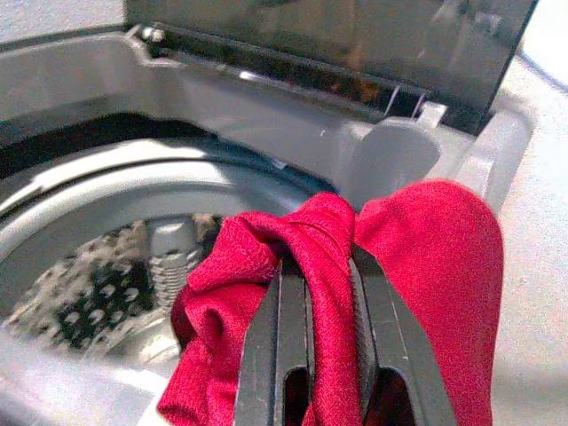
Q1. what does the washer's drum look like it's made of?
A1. it looks like shiny metal with holes in it.

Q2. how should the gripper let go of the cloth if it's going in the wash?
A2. move it over the open drum first, then open the jaws so it drops inside.

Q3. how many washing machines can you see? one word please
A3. one

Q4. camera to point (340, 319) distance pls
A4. Looks like 7.7 cm.

